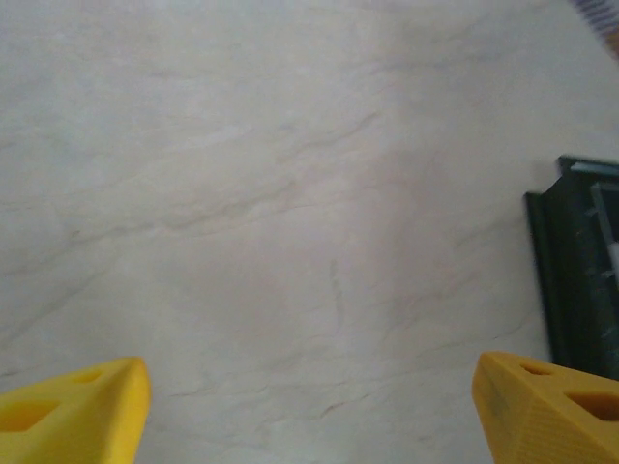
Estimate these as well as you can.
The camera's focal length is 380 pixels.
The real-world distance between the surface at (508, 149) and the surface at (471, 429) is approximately 20.9 centimetres.
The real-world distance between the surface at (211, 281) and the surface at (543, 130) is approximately 28.7 centimetres.
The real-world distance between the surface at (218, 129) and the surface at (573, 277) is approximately 25.7 centimetres.
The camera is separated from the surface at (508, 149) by 29.6 centimetres.
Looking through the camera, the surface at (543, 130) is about 30.8 centimetres away.
